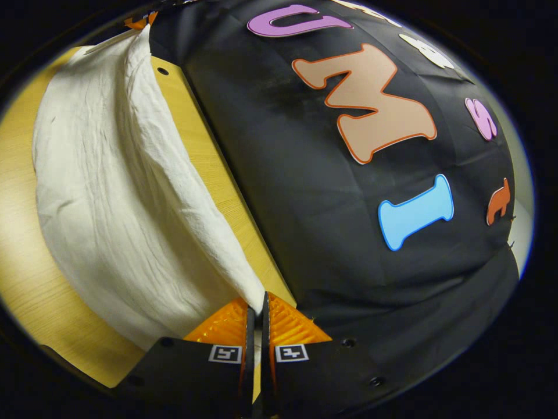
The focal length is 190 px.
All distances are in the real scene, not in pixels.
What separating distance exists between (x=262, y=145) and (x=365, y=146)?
10.52 inches

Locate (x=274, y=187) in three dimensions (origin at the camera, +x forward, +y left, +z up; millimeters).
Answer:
(504, 11, 67)

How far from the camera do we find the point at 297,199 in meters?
0.497

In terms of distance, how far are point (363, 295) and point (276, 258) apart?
35.3 cm

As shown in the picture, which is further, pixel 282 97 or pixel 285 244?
pixel 285 244

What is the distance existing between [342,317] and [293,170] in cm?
63.0

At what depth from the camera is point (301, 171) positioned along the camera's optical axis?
1.532 ft

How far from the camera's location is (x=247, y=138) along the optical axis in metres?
0.471

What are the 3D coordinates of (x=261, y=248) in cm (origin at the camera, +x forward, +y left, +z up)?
(56.6, 5.4, -13.7)

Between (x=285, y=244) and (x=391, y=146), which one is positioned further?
(x=285, y=244)

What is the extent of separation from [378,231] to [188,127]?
2.090 ft

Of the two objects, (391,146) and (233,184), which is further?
(233,184)

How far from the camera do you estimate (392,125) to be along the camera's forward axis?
362 mm

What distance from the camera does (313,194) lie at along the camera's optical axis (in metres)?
0.480

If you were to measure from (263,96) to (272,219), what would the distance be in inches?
15.60

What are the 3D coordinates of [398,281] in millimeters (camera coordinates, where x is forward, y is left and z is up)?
(477, -402, -260)

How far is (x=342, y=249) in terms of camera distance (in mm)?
508

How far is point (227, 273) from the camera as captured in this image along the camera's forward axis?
107 mm

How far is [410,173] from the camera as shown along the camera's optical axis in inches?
15.58

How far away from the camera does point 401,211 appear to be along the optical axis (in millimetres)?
431

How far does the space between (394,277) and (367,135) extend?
47.9 centimetres
